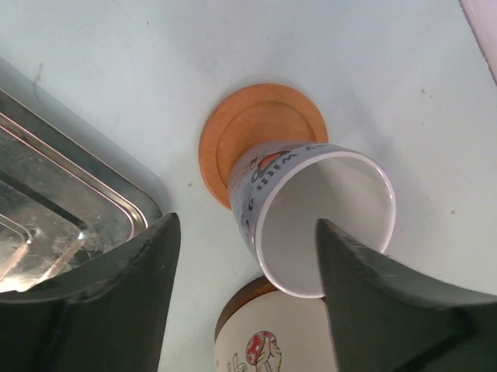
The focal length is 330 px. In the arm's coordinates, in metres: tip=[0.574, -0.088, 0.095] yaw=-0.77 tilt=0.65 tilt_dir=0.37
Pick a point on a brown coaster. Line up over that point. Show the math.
Brown coaster: at (266, 112)
Where the gripper would land: (246, 226)
Error right in the image ≈ 0.036 m
Error up in the image ≈ 0.043 m
Image right, in the arm's axes = (cos(yaw), sin(yaw)) = (cos(-0.77), sin(-0.77)) = (0.718, -0.696)
Image up, in the arm's axes = (-sin(yaw), cos(yaw)) = (0.696, 0.718)
Move = error right × image right + error up × image up = 0.036 × (0.718, -0.696) + 0.043 × (0.696, 0.718) = (0.056, 0.006) m
Goal = tip + move = (0.574, -0.088) + (0.056, 0.006) = (0.630, -0.082) m
Length of the move = √(0.056² + 0.006²) = 0.056 m
Already lined up (within 0.02 m)? 0.056 ≥ 0.02, so no
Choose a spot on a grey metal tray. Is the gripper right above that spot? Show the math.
Grey metal tray: at (30, 208)
Where the gripper would land: (246, 226)
Error right in the image ≈ -0.109 m
Error up in the image ≈ -0.010 m (as if seen from straight overhead; perspective puts the point's pixel above the landing spot)
Image right, in the arm's axes = (cos(yaw), sin(yaw)) = (cos(-0.77), sin(-0.77)) = (0.718, -0.696)
Image up, in the arm's axes = (-sin(yaw), cos(yaw)) = (0.696, 0.718)
Move = error right × image right + error up × image up = -0.109 × (0.718, -0.696) + (-0.010) × (0.696, 0.718) = (-0.085, 0.069) m
Goal = tip + move = (0.574, -0.088) + (-0.085, 0.069) = (0.489, -0.019) m
Length of the move = √((-0.085)² + 0.069²) = 0.109 m
Lined up (within 0.02 m)? 0.109 ≥ 0.02, so no
